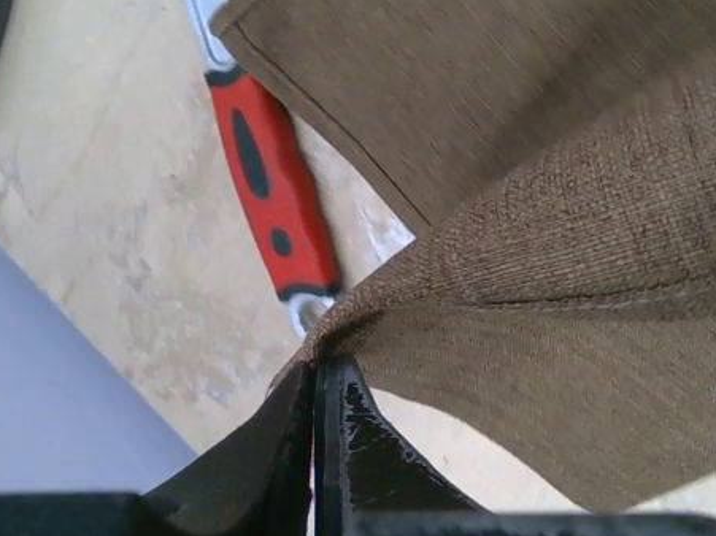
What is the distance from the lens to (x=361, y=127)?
27.7 centimetres

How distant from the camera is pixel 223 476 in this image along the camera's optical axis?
0.273 feet

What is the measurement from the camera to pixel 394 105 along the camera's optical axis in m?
0.27

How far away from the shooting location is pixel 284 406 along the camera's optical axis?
0.366 feet

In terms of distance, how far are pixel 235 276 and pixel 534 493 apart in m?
0.17

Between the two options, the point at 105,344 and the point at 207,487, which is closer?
the point at 207,487

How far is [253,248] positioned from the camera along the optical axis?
1.090 ft

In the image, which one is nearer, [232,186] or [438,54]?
[438,54]

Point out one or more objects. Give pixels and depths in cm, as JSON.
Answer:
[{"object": "red-handled wrench", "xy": [270, 195], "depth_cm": 29.4}]

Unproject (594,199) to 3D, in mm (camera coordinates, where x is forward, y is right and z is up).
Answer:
(180, 63, 18)

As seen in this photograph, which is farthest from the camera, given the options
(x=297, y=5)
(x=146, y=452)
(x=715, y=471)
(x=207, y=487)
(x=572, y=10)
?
(x=146, y=452)

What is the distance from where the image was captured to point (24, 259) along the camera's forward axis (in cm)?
43.3

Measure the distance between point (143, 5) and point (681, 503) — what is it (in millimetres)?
313

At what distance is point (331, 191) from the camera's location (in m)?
0.30

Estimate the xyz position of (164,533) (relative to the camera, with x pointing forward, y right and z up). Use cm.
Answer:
(4.1, -1.2, -1.6)

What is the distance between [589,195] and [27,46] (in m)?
0.31

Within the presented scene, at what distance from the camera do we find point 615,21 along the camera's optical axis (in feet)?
0.71

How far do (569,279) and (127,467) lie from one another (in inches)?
14.09
